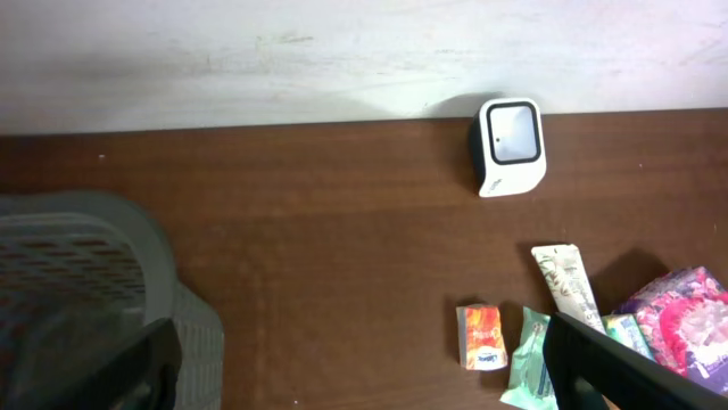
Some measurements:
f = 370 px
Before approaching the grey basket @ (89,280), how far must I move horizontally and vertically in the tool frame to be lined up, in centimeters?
26.9 centimeters left; 15.2 centimeters down

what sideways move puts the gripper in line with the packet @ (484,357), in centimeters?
15.0 centimeters right

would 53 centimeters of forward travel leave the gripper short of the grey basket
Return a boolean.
false

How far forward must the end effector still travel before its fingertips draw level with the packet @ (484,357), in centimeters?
25.7 centimeters

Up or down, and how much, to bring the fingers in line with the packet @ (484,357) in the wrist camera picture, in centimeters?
29.8 centimeters down

